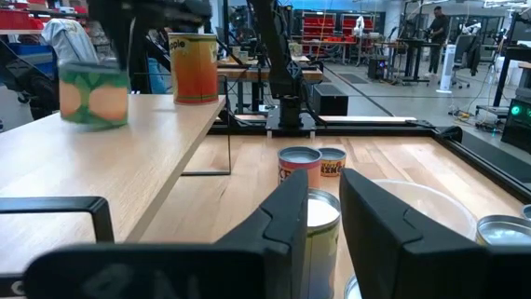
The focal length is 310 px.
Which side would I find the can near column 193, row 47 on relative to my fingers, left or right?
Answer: Left.
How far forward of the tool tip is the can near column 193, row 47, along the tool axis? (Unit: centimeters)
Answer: Around 33.8 centimeters.
